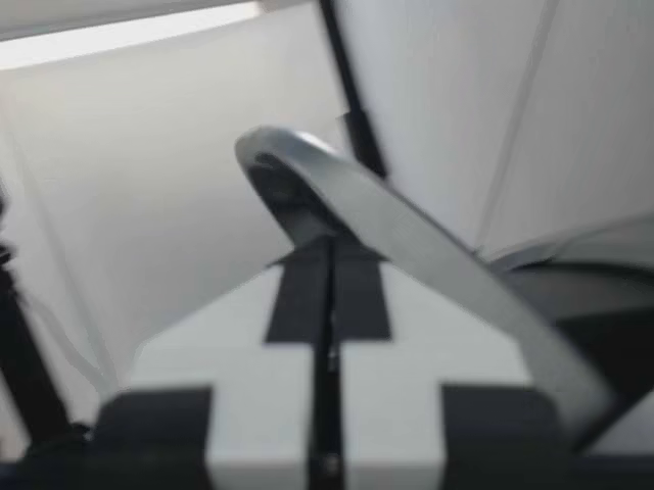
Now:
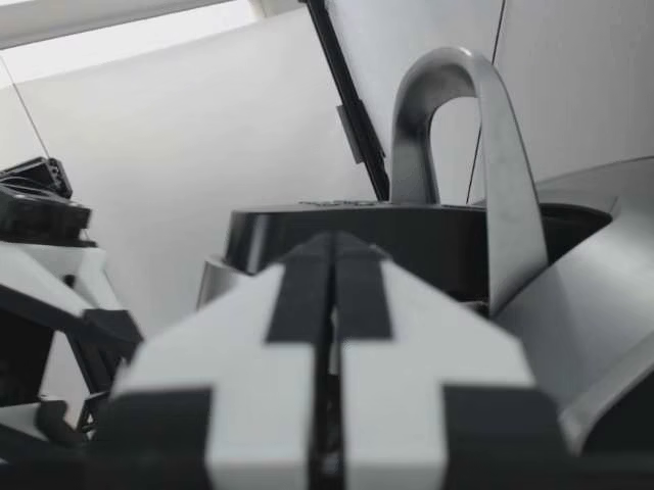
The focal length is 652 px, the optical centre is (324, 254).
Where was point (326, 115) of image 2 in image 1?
[328, 125]
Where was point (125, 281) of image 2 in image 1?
[98, 300]
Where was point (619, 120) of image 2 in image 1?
out of view
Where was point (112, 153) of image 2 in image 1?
[89, 158]
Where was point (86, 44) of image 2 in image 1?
[80, 38]
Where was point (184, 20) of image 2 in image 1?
[184, 18]
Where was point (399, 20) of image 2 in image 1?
[415, 21]
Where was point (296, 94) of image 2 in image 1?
[296, 100]
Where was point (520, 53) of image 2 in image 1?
[561, 62]
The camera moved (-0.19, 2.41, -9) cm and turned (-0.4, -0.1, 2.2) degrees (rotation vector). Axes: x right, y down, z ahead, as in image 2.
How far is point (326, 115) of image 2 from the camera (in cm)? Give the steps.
Match in image 1: (328, 125)
Lens distortion: small
Corrected for the turn = (328, 125) rotated by (0.4, 0.1, -2.2) degrees = (324, 120)
Disparity in y = 120 − 115 = 5 px, too small to triangulate
Depth by eye ≈ 89.2 cm
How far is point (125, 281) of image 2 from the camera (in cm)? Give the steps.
Match in image 1: (98, 300)
Lens distortion: small
Corrected for the turn = (98, 300) rotated by (0.4, 0.1, -2.2) degrees = (101, 304)
Disparity in x = 101 − 125 = -24 px
Pixels from centre = 101 − 324 = -223 px
Depth = (focal length × move right − pixels from centre × move ahead) / disparity = (652 × (-0.19) − (-223) × (-9)) / (-24) = (-123.88 − 2007) / (-24) = -2130.88 / (-24) = 88.8 cm
